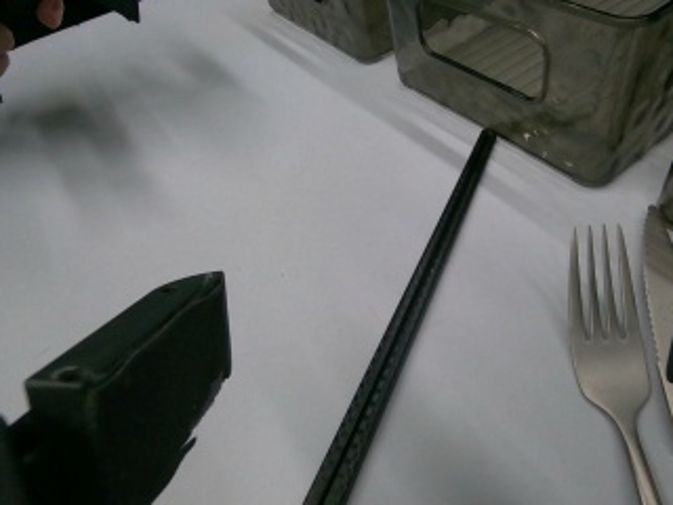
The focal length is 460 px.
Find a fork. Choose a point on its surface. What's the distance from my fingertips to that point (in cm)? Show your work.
Where the fingertips would meet: pixel (437, 279), depth ≈ 11.2 cm
Fork: pixel (604, 337), depth ≈ 16.2 cm
Forward = object depth − fingertip depth = 16.2 − 11.2 = 5.0 cm
Right of the fingertips ≈ 6.3 cm
Down from the fingertips ≈ 2.4 cm
Distance = √(forward² + right² + down²) = √(5.0² + 6.3² + 2.4²) = 8.4 cm
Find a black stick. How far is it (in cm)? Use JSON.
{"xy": [341, 466], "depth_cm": 14.8}
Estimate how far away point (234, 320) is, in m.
0.193
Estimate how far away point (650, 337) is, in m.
0.159
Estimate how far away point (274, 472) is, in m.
0.151
